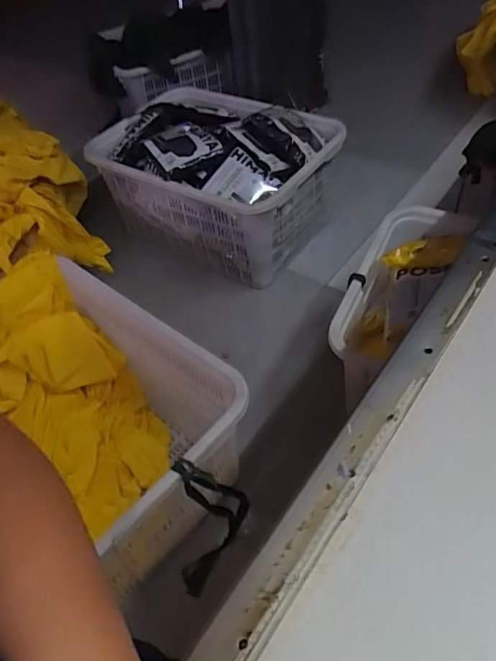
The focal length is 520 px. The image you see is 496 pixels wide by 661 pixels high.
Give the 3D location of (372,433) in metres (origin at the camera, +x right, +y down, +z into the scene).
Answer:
(0.130, 0.108, 0.544)

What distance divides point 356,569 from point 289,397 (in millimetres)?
1232

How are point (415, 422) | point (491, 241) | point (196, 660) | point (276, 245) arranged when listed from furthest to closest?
point (276, 245)
point (491, 241)
point (415, 422)
point (196, 660)

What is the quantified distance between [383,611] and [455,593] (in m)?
0.064

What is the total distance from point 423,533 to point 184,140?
1488 mm

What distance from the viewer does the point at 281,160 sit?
174.2cm

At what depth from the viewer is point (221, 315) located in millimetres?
2013

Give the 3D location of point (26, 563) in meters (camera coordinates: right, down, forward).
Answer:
(-0.124, 0.130, 0.291)

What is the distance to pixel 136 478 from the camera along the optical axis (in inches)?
55.62

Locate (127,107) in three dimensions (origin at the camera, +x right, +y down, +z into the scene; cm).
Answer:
(-53.1, -98.4, 229.7)

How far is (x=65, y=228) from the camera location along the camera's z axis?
1680mm

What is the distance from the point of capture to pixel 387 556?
466 millimetres

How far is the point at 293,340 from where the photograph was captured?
1.869 m

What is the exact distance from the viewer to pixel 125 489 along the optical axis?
1.414 m

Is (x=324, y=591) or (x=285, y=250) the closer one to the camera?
(x=324, y=591)

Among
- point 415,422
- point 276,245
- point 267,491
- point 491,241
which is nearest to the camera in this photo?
point 415,422

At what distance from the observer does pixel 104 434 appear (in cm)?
153.2

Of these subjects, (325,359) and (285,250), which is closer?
(325,359)

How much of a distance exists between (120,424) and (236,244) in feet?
2.278

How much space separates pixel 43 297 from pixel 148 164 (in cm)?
54.3

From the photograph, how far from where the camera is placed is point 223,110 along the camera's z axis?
1.872 metres

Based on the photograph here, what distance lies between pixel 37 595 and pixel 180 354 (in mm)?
966

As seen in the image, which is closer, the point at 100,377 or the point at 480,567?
the point at 480,567
